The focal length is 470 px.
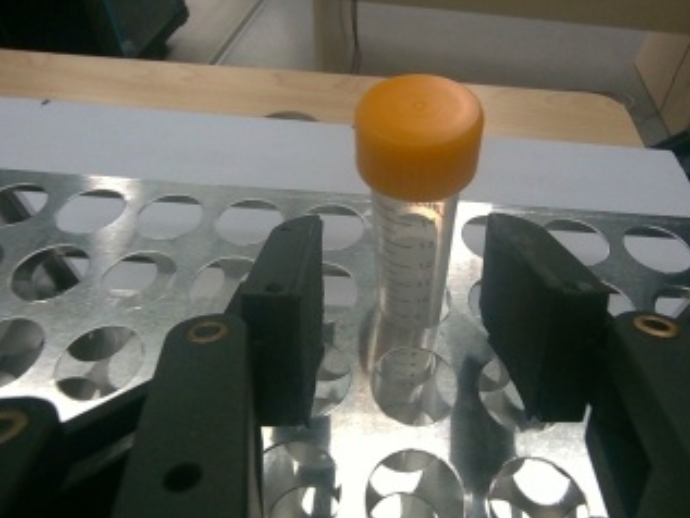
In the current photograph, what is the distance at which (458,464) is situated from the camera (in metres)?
0.091

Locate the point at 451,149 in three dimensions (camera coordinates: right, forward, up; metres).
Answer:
(0.016, 0.071, 0.017)

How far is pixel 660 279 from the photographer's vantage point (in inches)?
4.78

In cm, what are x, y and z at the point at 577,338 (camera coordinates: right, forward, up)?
(3.4, 6.8, -1.2)

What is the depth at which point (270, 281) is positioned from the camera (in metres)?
0.076

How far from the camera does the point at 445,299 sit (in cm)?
11.8

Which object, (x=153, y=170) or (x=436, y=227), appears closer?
(x=436, y=227)

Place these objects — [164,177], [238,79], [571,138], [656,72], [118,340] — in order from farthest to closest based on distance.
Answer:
[656,72] → [238,79] → [571,138] → [164,177] → [118,340]

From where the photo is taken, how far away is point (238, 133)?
0.954 ft

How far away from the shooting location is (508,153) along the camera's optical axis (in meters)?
0.278

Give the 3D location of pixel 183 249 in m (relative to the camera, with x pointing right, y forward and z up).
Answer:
(-0.043, 0.129, 0.003)

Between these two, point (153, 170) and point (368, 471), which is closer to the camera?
point (368, 471)

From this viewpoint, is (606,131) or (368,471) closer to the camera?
(368,471)

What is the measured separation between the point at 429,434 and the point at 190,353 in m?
0.054

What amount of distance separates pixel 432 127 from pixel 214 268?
7.8cm

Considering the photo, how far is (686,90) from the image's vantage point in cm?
132.7

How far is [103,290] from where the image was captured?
4.74 inches

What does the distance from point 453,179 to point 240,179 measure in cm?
20.4

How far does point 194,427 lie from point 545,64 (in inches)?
80.72

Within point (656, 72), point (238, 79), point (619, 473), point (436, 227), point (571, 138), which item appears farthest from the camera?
point (656, 72)

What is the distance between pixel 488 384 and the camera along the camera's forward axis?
0.102 m

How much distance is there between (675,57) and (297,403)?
1.813 metres

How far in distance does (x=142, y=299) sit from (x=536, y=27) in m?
2.304
